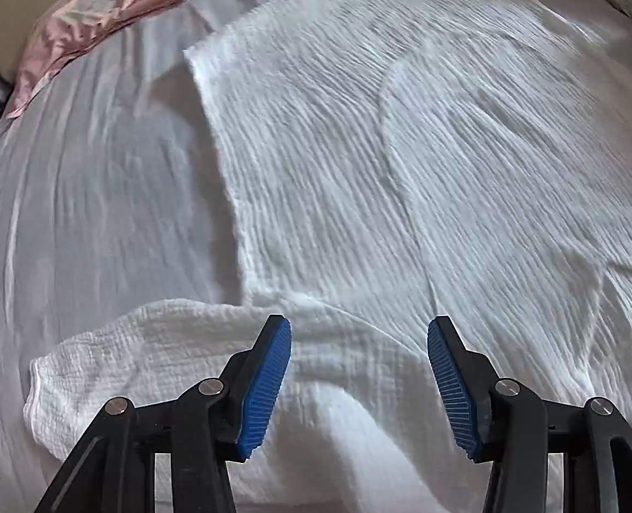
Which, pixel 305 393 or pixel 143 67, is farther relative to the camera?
pixel 143 67

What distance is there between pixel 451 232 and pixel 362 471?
179mm

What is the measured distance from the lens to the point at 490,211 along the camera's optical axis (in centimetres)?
23.1

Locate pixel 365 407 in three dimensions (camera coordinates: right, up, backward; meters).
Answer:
(0.029, -0.097, -0.198)

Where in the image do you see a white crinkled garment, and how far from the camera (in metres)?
[412, 150], 0.260 metres

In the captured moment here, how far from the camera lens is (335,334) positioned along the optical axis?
0.727 ft

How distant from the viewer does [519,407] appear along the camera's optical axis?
2.43 inches

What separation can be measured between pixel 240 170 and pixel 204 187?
39 millimetres

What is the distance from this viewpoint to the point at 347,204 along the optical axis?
253 mm

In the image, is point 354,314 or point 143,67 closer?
point 354,314

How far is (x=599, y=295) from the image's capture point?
186mm

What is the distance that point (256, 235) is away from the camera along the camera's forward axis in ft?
0.870

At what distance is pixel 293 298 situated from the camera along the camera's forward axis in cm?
24.1

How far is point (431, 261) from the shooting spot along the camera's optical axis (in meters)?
0.225

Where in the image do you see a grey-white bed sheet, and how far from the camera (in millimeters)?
[85, 193], 338 millimeters

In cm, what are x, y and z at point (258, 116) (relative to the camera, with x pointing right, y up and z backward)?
(-6.0, 13.8, -31.2)

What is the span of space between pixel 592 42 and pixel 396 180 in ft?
1.278

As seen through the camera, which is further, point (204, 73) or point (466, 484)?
point (204, 73)

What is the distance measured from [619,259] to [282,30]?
45.7 cm
